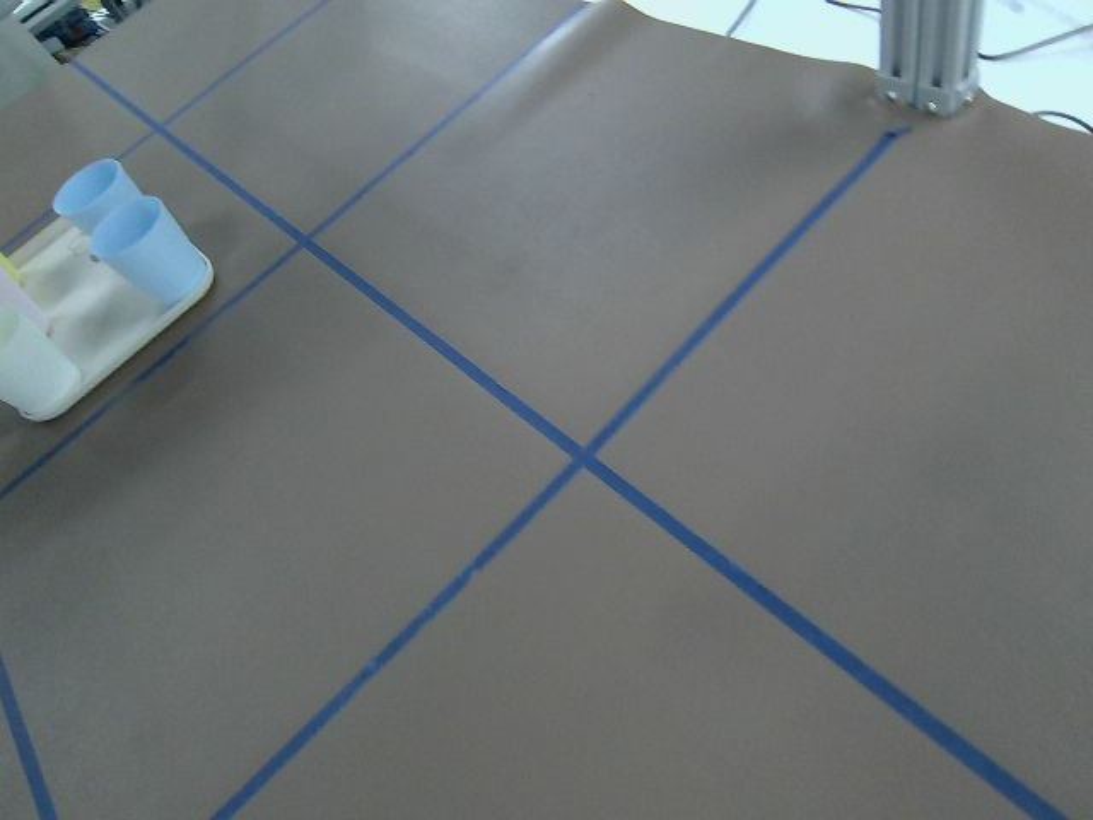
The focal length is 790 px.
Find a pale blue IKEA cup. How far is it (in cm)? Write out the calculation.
Pixel: (139, 240)
Edges: (111, 212), (192, 293)
Size in pixels = √((192 - 111)² + (293 - 212)²) = 115 px
True size ≈ 10.3 cm
Depth = focal length × true size / size in pixels = 790 × 10.3 / 115 = 70.8 cm
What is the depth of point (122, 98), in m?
1.089
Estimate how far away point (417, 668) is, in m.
0.473
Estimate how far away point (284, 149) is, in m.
0.872
